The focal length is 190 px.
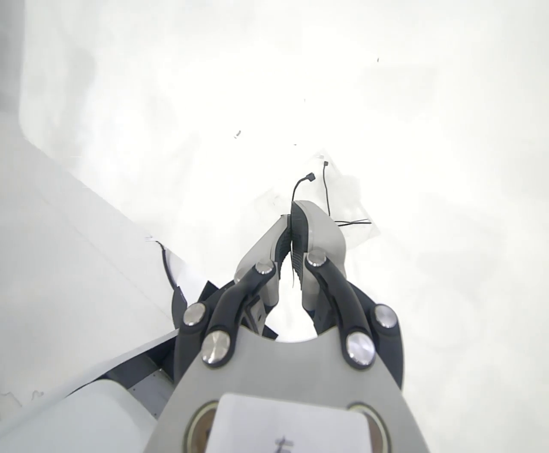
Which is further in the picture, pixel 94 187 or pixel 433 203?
pixel 94 187

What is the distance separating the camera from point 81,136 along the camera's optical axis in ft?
1.078

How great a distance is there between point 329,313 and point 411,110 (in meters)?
0.198

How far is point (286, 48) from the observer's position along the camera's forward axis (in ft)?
0.686

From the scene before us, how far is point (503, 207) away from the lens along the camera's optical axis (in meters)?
0.168

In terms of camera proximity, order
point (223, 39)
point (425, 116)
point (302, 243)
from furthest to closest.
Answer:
point (223, 39) > point (425, 116) > point (302, 243)

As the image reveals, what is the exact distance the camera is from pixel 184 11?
24.1 cm

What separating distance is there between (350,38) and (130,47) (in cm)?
31.0

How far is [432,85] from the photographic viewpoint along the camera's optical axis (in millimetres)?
172

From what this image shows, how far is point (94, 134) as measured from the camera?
1.045 ft

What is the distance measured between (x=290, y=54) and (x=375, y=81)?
0.316ft

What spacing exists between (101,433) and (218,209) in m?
0.324

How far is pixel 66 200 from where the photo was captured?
1503 mm

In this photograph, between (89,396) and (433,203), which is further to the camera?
(89,396)

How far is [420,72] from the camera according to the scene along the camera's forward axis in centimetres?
17.4

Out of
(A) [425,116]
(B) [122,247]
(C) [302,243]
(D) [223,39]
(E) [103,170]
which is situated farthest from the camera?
(B) [122,247]

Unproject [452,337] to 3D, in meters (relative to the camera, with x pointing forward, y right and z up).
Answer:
(0.194, 0.164, -0.127)

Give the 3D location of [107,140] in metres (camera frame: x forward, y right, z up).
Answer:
(0.310, -0.297, 0.116)

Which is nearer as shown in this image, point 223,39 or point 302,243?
point 302,243

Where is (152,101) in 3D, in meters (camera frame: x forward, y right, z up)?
(0.274, -0.199, 0.158)

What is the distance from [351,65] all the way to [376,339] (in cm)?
23.0

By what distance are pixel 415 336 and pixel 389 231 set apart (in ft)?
0.384

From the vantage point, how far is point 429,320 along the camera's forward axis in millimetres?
198
